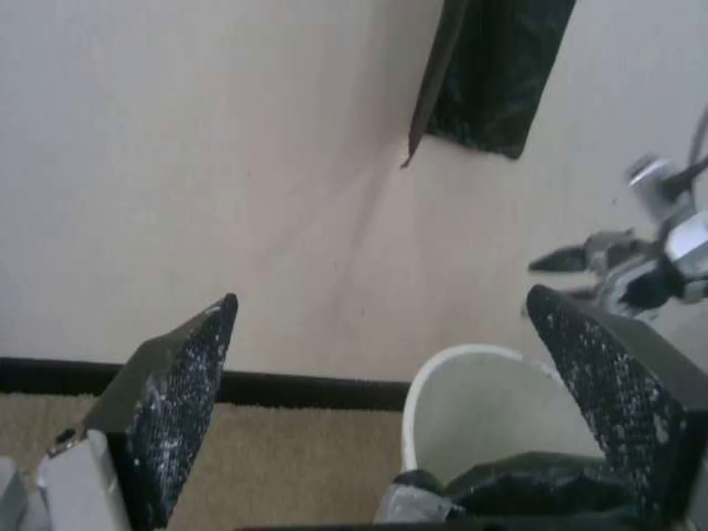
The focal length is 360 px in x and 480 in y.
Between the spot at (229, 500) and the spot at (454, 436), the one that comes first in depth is the spot at (454, 436).
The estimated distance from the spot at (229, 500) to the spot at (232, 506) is 0.9 cm.
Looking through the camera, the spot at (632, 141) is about 50.9 cm away.
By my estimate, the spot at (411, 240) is 53.8 cm from the camera.
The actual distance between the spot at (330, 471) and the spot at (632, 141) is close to 57.9 cm.
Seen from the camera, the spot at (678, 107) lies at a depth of 49.1 cm.
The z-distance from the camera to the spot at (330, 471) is 56.5 cm.
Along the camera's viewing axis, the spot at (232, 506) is 50.3 cm out.
